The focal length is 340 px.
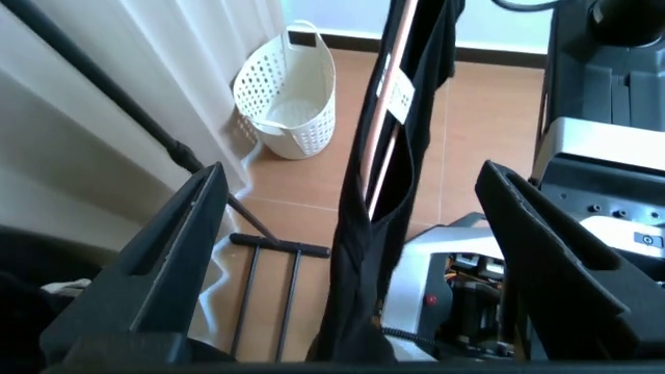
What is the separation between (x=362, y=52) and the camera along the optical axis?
5.469 feet

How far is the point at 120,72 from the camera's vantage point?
716mm

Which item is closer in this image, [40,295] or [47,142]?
[40,295]

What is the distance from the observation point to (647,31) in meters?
0.411

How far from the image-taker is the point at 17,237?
1.778 feet

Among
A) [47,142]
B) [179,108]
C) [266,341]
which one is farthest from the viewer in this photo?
[266,341]

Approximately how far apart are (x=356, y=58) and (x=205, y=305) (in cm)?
128.8

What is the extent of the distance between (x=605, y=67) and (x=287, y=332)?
115.7 cm

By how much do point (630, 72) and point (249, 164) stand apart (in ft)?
4.252

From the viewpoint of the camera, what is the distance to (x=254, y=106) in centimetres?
141.2

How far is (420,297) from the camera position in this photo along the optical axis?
1003 mm

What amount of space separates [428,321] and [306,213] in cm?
62.4

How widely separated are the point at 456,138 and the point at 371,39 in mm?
602

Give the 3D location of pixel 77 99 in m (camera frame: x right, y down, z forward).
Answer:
(-0.459, -0.159, 0.617)

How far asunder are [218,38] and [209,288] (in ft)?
2.926

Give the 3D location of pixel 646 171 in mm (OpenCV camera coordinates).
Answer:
(365, -17, 388)

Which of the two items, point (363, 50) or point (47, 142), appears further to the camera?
point (363, 50)

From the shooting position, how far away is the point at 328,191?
1.412 metres

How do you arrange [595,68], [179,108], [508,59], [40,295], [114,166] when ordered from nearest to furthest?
[40,295] → [595,68] → [114,166] → [179,108] → [508,59]

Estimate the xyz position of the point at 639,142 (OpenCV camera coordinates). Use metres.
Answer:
(0.362, -0.051, 0.395)

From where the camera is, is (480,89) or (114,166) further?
(480,89)

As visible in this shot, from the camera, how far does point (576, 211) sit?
1.316ft

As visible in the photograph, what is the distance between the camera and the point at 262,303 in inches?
49.98
